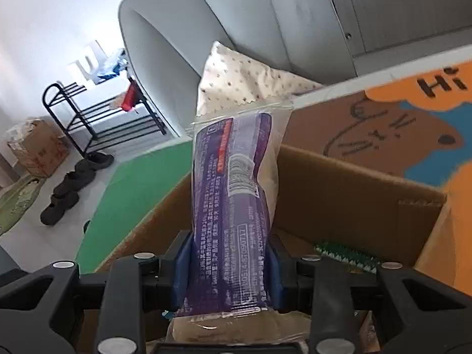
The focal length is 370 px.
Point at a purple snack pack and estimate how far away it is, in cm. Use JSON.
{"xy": [232, 219], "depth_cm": 12.9}
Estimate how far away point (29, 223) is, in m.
1.969
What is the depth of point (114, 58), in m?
1.884
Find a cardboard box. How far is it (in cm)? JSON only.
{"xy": [41, 152], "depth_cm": 229.3}
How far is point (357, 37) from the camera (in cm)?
181.5
